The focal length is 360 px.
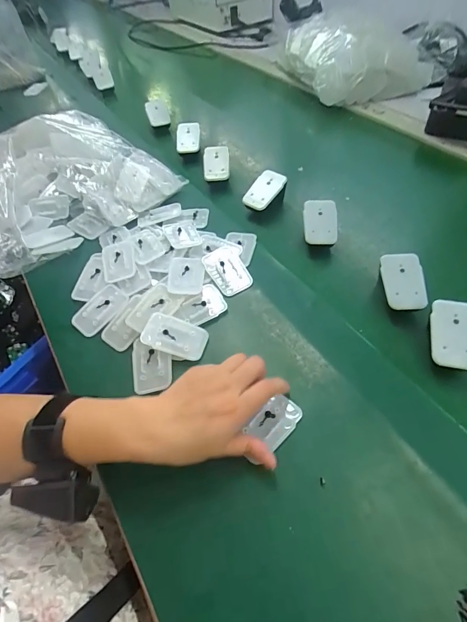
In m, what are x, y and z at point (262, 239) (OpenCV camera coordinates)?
(0.041, -0.102, 0.508)

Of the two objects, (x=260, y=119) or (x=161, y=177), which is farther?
(x=260, y=119)

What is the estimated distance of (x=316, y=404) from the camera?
0.354 metres

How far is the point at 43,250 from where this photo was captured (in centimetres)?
50.2

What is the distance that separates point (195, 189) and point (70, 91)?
1.704 ft

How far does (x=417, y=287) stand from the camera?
1.299 ft

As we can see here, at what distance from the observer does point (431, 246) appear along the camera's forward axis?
0.656 metres

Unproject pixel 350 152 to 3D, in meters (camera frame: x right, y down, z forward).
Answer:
(0.235, -0.319, 0.722)

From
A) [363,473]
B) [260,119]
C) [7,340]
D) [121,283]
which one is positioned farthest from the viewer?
[260,119]

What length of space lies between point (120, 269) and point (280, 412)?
0.273 m

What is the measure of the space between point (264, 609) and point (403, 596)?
10.3 centimetres

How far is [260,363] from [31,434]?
0.203 m

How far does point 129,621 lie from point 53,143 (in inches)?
24.69

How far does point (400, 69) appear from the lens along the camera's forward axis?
0.653 m

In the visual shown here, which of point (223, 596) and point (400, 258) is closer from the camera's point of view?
point (223, 596)

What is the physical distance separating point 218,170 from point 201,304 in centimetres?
25.5

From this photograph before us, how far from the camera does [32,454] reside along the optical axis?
0.299 meters

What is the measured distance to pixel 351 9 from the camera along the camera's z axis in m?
0.781

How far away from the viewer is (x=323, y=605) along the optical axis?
0.269 metres

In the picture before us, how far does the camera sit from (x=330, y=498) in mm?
305

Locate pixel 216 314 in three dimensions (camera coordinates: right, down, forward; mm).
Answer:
(-21, 5, 429)

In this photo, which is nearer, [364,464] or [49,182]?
[364,464]

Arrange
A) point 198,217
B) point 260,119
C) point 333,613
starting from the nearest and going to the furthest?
point 333,613, point 198,217, point 260,119
